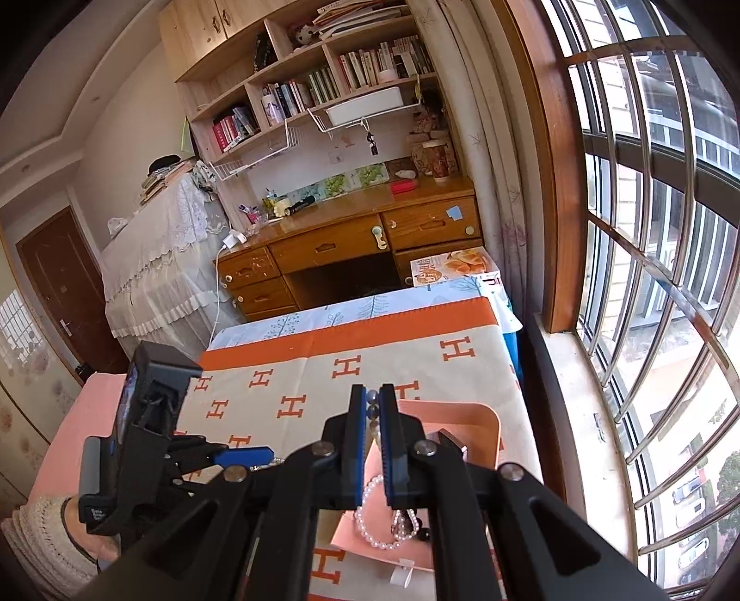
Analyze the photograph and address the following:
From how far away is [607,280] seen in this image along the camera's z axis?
1.622ft

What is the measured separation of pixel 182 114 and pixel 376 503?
75.56 inches

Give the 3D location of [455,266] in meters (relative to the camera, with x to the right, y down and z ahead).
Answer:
(0.243, -0.152, 0.783)

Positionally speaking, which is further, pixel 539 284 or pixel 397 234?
pixel 397 234

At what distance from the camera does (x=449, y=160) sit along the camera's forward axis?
0.985 meters

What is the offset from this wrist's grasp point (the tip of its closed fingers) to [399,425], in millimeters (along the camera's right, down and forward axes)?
(8, -1, -40)

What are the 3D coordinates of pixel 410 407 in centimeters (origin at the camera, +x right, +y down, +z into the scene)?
(4.5, 10.0, 30.7)

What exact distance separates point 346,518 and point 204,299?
1.346 m

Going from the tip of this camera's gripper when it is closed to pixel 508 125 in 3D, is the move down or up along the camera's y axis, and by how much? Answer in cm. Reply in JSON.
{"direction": "up", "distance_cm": 59.8}

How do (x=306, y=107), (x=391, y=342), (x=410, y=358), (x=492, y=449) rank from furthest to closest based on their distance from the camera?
(x=306, y=107)
(x=391, y=342)
(x=410, y=358)
(x=492, y=449)

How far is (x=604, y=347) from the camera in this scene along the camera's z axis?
624 mm

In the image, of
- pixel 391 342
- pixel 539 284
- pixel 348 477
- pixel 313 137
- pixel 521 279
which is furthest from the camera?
pixel 313 137

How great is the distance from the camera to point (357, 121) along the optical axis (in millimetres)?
924

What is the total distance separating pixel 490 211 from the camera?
2.759 feet

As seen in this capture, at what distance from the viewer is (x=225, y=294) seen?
1.349 m

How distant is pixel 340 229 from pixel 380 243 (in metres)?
0.157

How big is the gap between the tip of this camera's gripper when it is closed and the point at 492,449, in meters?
0.195

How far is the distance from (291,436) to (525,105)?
0.902m

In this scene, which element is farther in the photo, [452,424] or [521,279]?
[521,279]

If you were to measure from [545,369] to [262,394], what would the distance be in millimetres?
814

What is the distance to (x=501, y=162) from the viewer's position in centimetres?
71.1

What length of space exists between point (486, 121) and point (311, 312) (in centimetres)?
75.3

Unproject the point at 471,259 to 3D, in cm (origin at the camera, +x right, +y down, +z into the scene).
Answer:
(29.8, -17.5, 78.9)

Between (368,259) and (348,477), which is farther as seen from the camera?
(368,259)

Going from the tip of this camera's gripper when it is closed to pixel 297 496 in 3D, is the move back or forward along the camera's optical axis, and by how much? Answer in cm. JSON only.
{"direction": "back", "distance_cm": 7.1}

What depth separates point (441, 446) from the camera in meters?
0.077

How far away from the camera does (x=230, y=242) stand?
47.41 inches
